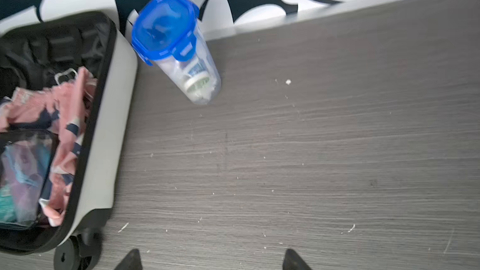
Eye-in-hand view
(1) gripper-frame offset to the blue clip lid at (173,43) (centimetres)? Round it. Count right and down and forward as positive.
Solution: [-4, -7, 19]
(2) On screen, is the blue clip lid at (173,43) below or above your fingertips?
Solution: above
